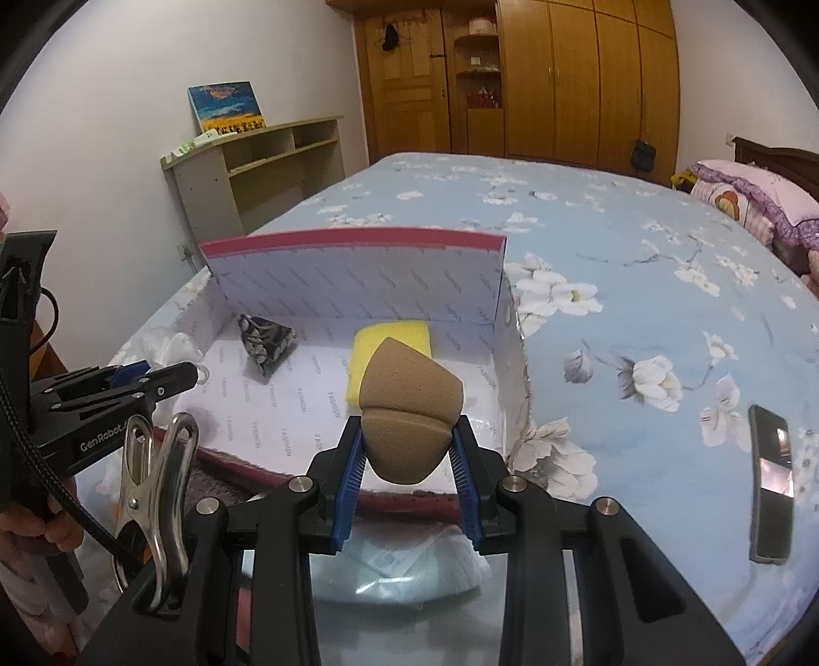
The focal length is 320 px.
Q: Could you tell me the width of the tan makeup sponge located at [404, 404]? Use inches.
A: Around 1.4 in.
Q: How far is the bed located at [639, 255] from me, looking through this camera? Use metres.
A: Around 0.386 m.
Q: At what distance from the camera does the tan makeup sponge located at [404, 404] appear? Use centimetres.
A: Around 10.8 cm.
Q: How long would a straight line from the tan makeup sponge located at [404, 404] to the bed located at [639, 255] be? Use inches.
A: Around 19.1 in.
